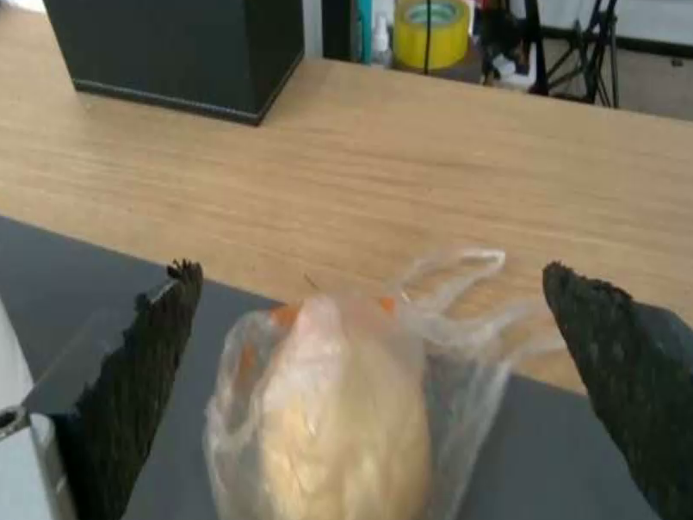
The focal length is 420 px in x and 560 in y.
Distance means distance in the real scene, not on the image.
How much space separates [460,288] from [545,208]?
9.6 centimetres

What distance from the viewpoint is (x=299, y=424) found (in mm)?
153

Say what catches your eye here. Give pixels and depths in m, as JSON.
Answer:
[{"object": "bun bag", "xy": [341, 424], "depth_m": 0.154}]

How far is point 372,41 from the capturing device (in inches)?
28.12

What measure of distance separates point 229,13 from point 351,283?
0.645 feet

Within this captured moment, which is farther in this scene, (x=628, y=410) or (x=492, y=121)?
(x=492, y=121)

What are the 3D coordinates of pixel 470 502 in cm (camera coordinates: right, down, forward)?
(5.5, 8.1, 18.5)

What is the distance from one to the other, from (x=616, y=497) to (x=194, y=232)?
10.59 inches

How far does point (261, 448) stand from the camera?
0.520ft

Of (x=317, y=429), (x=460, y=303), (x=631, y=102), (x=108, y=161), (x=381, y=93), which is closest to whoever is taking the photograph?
(x=317, y=429)

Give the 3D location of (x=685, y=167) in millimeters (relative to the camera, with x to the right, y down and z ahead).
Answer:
(268, -55, 335)

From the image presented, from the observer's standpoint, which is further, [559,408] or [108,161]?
[108,161]

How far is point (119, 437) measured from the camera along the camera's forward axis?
0.265ft

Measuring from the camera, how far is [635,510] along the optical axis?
183 millimetres

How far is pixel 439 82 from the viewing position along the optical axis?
42.0 cm

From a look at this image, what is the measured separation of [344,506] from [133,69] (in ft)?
1.196

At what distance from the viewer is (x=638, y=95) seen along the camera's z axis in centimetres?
206.4

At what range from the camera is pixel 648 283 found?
0.866ft
